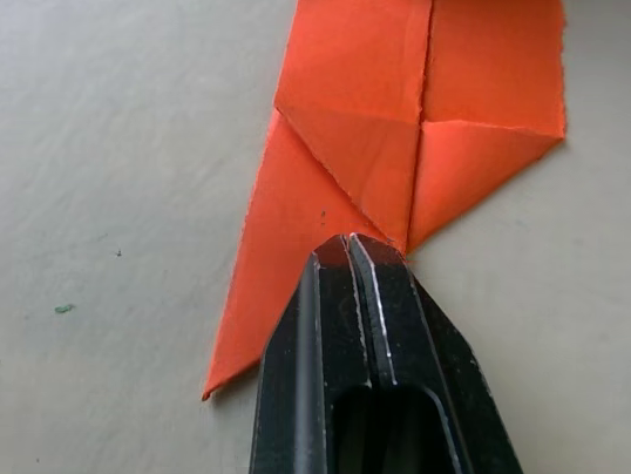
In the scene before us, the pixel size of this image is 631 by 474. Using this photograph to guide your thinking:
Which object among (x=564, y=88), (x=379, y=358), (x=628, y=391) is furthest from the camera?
(x=564, y=88)

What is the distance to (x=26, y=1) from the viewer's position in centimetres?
13.9

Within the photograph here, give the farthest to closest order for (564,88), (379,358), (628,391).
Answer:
(564,88) → (628,391) → (379,358)

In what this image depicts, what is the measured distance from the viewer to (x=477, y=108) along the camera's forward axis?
116mm

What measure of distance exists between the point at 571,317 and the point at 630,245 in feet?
0.076

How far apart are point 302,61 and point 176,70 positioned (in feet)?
0.115

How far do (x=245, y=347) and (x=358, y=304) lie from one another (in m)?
0.036

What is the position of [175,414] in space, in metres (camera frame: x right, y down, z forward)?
(-0.029, 0.036, 0.095)

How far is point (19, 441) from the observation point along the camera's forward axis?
9.5cm

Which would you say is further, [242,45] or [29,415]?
[242,45]

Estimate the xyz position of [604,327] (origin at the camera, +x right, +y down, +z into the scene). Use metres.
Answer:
(0.062, 0.020, 0.100)

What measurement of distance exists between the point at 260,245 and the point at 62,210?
0.173 ft

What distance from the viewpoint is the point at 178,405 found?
9.5cm

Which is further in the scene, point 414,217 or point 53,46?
point 53,46

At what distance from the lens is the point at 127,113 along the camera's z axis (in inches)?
4.83

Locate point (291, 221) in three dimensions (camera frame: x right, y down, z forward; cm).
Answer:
(-0.5, -0.4, 10.3)

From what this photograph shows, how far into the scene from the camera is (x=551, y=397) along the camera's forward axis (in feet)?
0.312

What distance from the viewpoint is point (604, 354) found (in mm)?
98

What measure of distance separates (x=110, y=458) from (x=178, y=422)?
1.5 centimetres

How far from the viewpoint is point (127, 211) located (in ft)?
0.368

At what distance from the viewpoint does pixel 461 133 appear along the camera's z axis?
0.367 feet

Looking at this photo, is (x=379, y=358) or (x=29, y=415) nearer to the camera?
(x=379, y=358)

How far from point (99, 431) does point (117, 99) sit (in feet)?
0.274
